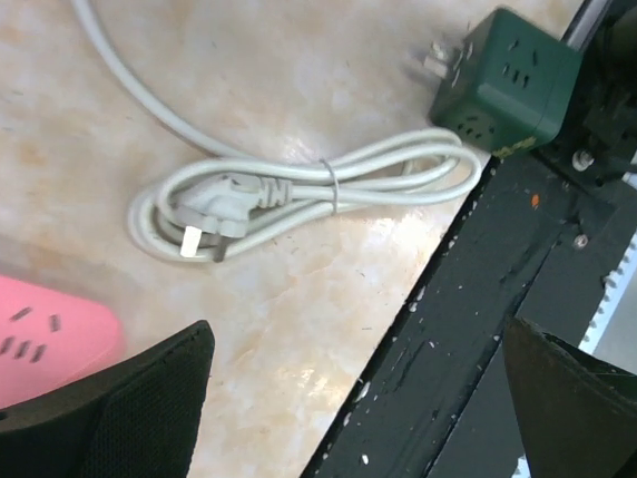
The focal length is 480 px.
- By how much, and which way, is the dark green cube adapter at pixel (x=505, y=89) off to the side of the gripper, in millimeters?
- Approximately 74 mm right.
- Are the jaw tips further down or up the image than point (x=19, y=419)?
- The jaw tips are further up in the image.
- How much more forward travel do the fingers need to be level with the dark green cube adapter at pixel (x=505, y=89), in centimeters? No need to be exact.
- Roughly 15 cm.
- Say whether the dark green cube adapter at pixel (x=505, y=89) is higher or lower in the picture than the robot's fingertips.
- In the picture, the dark green cube adapter at pixel (x=505, y=89) appears higher than the robot's fingertips.
